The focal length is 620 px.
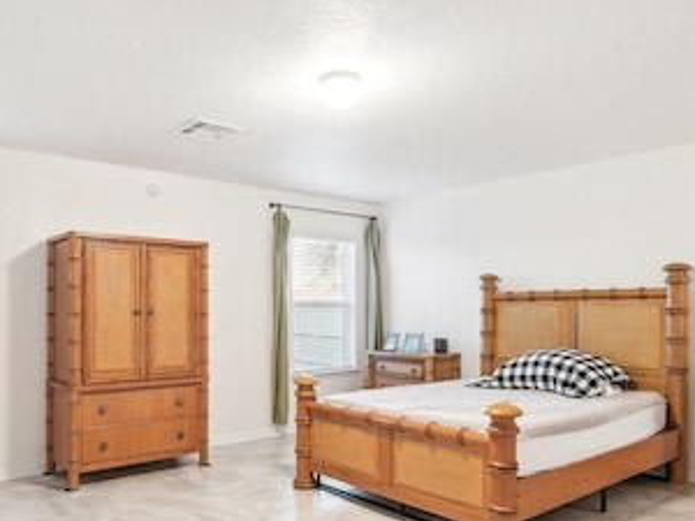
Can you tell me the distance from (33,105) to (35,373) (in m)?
1.96

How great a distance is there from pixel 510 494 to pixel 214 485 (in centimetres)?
202

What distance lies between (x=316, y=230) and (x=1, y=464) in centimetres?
362

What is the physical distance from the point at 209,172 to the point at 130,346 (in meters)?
1.69

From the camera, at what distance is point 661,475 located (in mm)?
4666

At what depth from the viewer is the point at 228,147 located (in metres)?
4.42

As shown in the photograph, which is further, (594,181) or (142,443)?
(594,181)

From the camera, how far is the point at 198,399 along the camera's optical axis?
14.9 feet

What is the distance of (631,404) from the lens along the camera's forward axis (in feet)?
13.8

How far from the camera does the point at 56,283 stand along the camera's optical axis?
4.24m

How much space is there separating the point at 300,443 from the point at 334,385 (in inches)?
90.4

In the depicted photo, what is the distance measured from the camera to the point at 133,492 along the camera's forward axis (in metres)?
3.81

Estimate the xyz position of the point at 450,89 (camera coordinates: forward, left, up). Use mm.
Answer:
(3512, -507, 888)

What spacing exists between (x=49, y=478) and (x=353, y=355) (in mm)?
3382

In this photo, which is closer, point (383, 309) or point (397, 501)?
point (397, 501)

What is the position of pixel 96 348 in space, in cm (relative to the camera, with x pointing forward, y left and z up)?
(403, 176, -61)

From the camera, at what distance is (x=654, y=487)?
4.48 metres

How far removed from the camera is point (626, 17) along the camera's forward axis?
9.19 ft

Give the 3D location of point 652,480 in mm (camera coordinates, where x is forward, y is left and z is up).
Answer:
(4640, -2130, -1603)

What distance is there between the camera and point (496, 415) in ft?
10.00

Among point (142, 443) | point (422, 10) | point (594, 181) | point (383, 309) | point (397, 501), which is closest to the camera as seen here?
point (422, 10)

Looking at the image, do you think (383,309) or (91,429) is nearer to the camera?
(91,429)

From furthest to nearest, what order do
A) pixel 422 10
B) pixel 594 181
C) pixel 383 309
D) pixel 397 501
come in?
pixel 383 309, pixel 594 181, pixel 397 501, pixel 422 10
